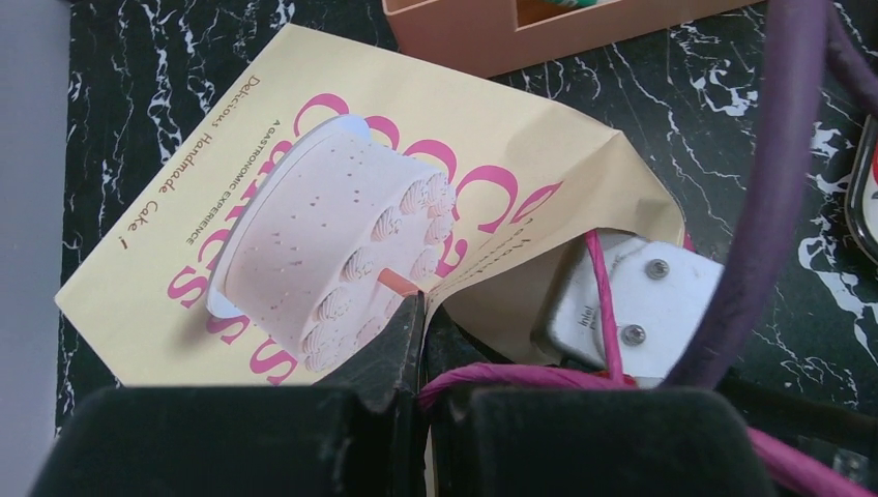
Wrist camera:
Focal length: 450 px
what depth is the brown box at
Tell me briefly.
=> Somewhere near 12.3 inches.
